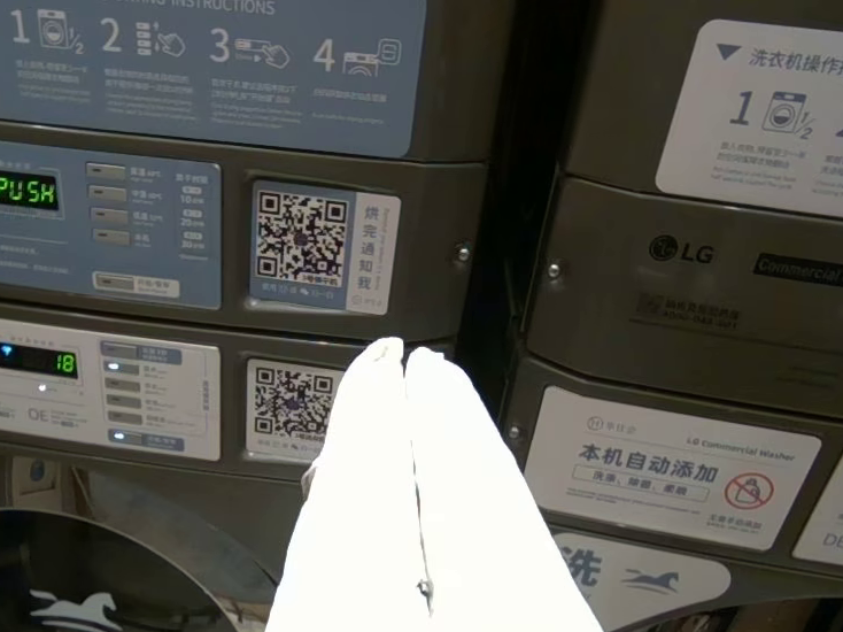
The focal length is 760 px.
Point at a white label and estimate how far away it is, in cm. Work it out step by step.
Pixel: (642, 468)
Edges: (532, 445), (796, 496)
Size in pixels = √((796 − 532)² + (496 − 445)²) = 269 px
True size ≈ 19.2 cm
Depth = focal length × true size ÷ size in pixels = 760 × 19.2 ÷ 269 = 54.2 cm
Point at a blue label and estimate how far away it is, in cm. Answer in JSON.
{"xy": [260, 71], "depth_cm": 46.4}
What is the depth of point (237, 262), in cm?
53.3
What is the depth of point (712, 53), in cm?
42.0
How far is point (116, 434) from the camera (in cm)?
62.2
